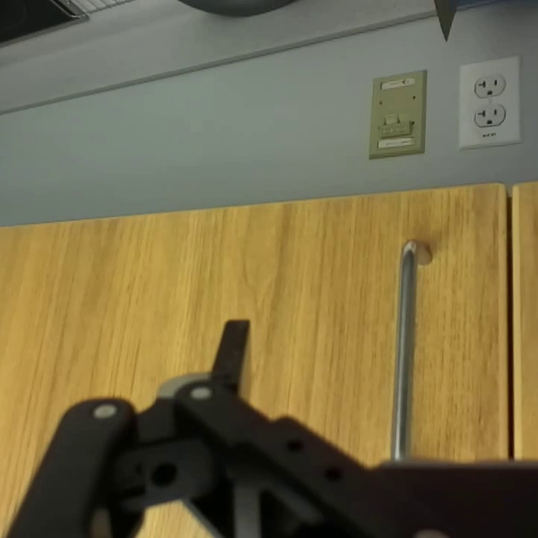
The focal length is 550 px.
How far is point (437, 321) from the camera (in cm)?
26.2
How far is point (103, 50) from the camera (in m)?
0.99
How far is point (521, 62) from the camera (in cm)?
64.5
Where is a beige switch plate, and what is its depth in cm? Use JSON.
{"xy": [397, 90], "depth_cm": 70.6}
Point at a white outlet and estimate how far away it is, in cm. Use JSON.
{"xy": [490, 114], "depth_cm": 64.4}
